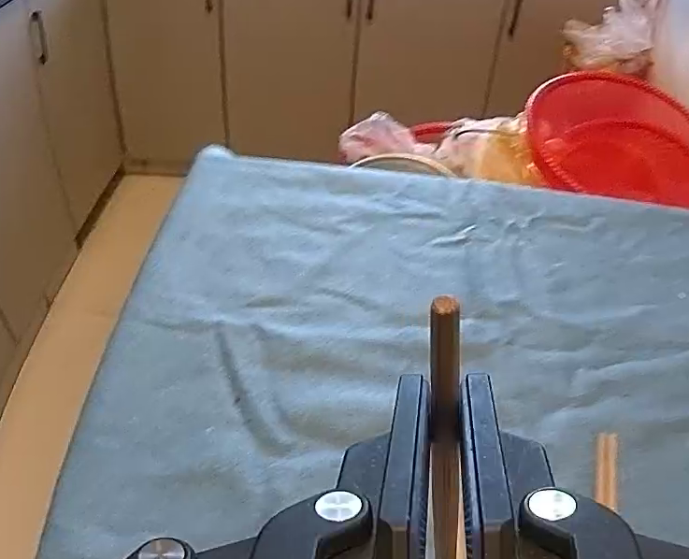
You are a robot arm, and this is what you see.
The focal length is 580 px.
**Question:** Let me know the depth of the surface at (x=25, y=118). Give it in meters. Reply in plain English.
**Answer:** The surface at (x=25, y=118) appears at a camera distance of 1.126 meters.

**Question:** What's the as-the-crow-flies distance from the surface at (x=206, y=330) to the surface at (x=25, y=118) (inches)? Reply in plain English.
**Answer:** Straight-line distance, the surface at (x=206, y=330) to the surface at (x=25, y=118): 39.9 inches.

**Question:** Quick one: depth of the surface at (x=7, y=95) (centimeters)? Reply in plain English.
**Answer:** The distance from the camera to the surface at (x=7, y=95) is 103.4 centimeters.

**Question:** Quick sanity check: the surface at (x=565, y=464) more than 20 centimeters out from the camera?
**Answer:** yep

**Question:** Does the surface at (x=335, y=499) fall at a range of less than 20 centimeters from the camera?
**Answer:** yep

